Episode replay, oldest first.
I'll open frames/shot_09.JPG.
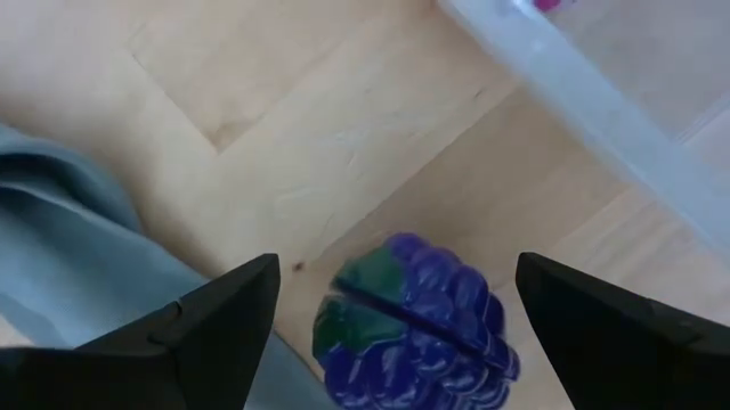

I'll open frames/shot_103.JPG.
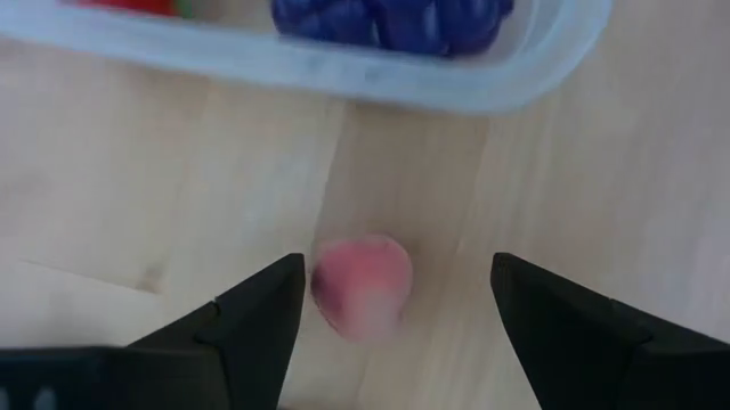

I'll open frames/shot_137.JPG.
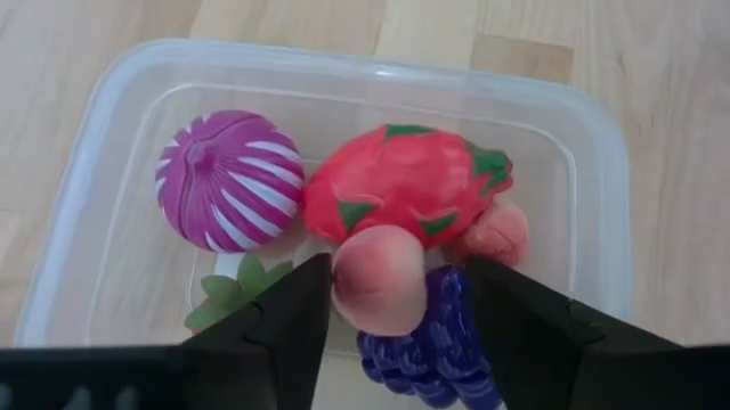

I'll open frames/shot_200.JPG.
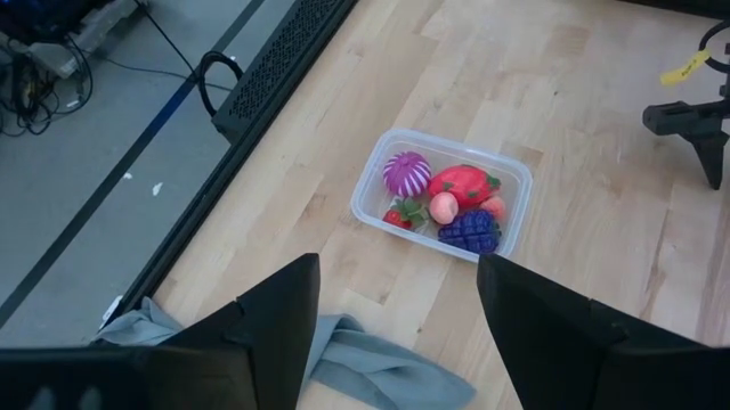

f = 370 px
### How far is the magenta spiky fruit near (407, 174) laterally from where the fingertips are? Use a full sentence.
For the fingers to line up with the magenta spiky fruit near (407, 174), the hand should shift 1.3 in to the right.

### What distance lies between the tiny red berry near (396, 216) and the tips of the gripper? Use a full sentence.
Measured at the fingertips, my distance to the tiny red berry near (396, 216) is 11.6 in.

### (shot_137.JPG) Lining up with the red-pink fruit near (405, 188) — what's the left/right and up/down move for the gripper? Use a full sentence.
To center the red-pink fruit near (405, 188) on the tool axis, the gripper moves 0.1 in to the right and 0.8 in up.

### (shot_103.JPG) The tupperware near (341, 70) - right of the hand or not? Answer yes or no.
no

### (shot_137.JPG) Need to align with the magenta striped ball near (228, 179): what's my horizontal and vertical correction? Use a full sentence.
In the wrist camera view, aligning the jaws with the magenta striped ball near (228, 179) takes a move of 2.3 in to the left and 0.9 in up.

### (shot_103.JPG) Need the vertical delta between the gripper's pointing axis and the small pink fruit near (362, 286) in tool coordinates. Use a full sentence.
In the gripper's frame, the small pink fruit near (362, 286) sits relative to its pointing line, up or down, at 0.1 in down.

